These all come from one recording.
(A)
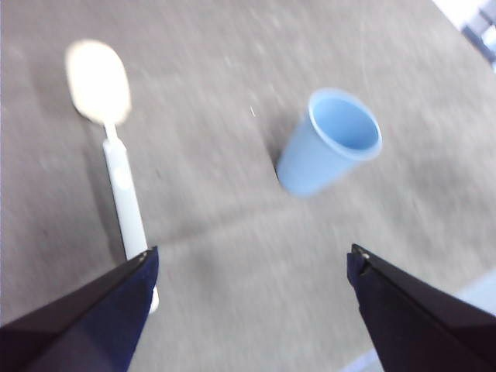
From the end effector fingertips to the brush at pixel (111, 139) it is 271 millimeters.
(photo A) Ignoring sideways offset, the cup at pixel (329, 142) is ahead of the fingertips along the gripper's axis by 203 millimeters.
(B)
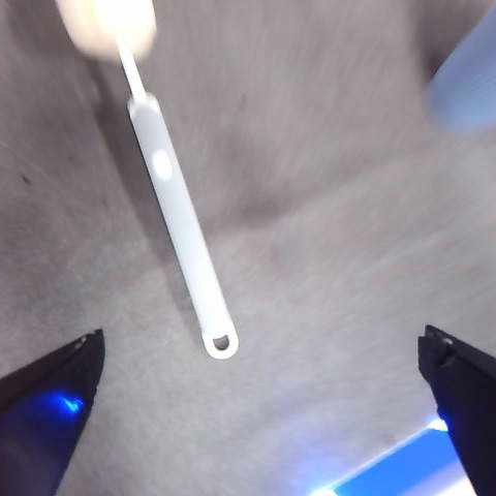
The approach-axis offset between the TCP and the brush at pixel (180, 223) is 157 millimeters.
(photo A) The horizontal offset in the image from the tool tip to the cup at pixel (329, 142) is 70 millimeters to the right.
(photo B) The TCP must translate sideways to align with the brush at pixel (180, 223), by 51 millimeters to the left.
